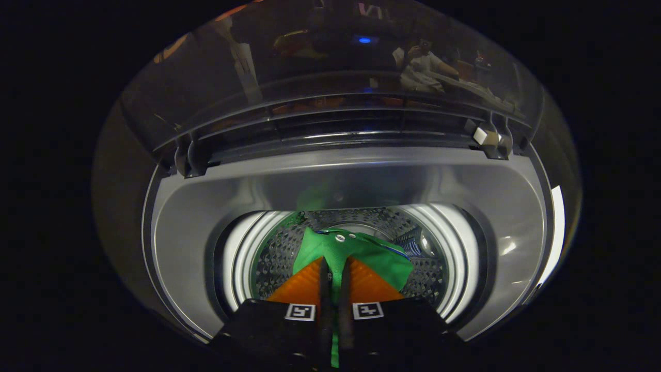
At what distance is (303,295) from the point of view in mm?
82

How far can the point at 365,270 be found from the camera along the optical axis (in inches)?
4.42

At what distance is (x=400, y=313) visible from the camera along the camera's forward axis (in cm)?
5.4

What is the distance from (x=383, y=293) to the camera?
8.1 cm

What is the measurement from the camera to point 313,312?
0.060 metres

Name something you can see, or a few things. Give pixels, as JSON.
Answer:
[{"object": "green garment", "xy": [356, 256]}, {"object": "washing machine drum", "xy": [279, 253]}]

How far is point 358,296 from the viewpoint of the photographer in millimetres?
80

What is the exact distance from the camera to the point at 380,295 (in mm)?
79

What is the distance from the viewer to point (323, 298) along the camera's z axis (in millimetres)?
80
